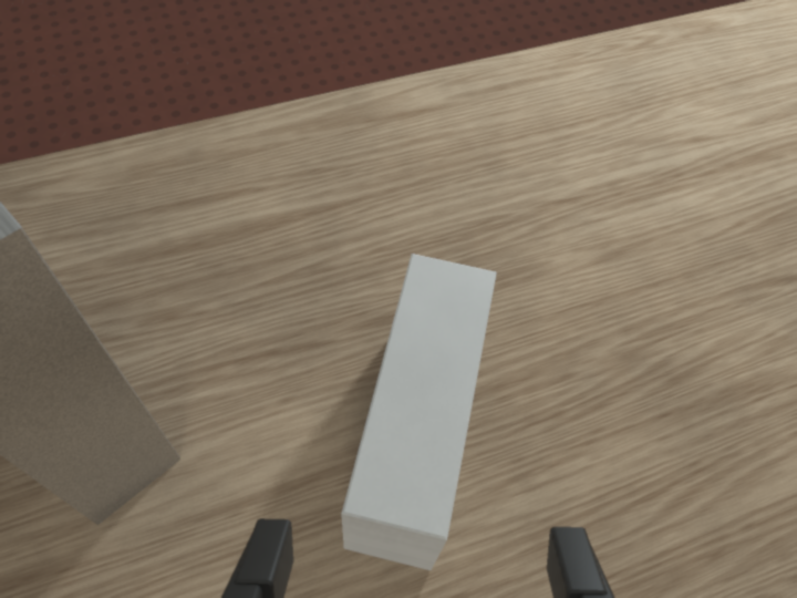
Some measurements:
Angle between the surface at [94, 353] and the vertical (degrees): 0
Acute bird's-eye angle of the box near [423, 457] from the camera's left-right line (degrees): 77
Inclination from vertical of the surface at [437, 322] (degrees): 90
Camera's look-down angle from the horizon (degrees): 59
